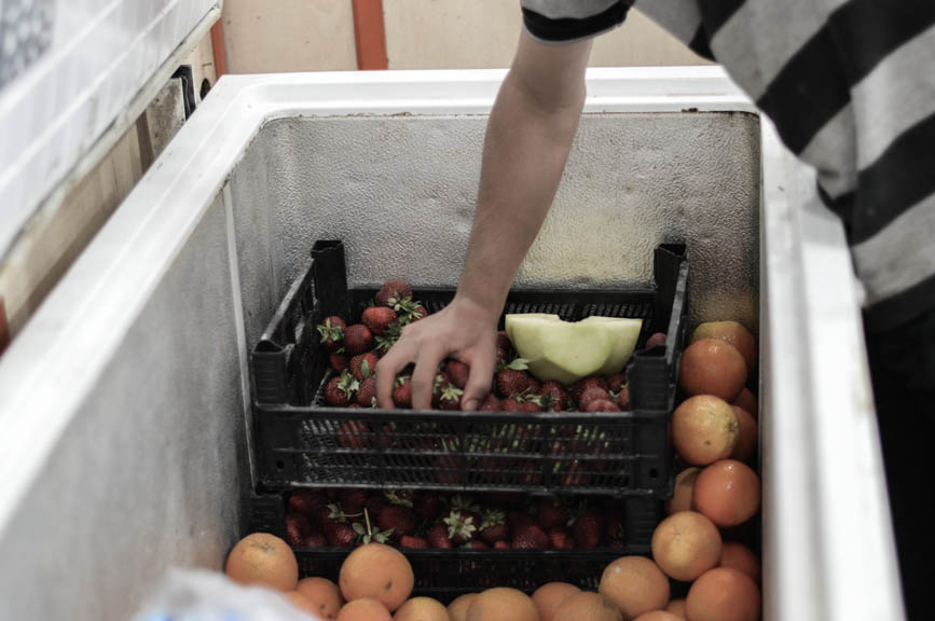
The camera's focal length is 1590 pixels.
Estimate the distance from the camera to the black plastic crate seen at (465, 436).
1.53 m
Tell me which of the spot at pixel (544, 348) and the spot at pixel (806, 142) sits nearer to the lens.
the spot at pixel (806, 142)
Estimate how far the black plastic crate seen at (465, 436) lies from the melon slice seen at (573, 344) in the physical scene.
0.19 m
The spot at pixel (590, 239) is how far from the spot at pixel (544, 348)?
0.19 m
Is the melon slice less than 0.7 m out from the lens? Reply YES or NO.
NO
